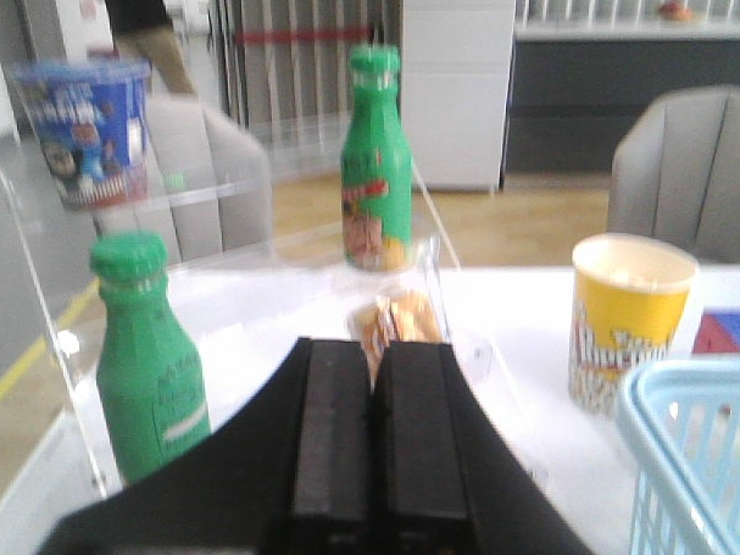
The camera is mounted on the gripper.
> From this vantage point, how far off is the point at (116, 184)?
0.460 meters
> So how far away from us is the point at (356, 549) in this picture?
0.074 meters
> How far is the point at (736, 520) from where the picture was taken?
0.495 meters
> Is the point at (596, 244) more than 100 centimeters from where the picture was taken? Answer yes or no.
No
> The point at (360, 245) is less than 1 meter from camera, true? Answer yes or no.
Yes
